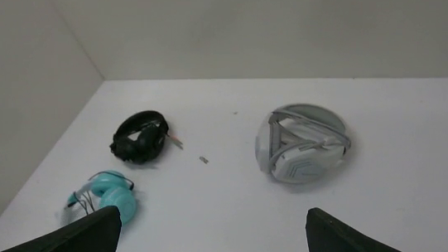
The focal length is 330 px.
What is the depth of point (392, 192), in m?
0.623
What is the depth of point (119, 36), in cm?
98.6
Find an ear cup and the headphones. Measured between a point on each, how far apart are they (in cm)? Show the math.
Ear cup: pixel (118, 196), depth ≈ 72.1 cm
Headphones: pixel (298, 132), depth ≈ 74.0 cm
Gap across the image ≈ 42.8 cm
Depth gap = 74.0 − 72.1 = 1.9 cm
Straight-line distance = √(gap across the image² + depth gap²) = √(42.8² + 1.9²) = 42.8 cm
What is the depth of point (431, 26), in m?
0.674
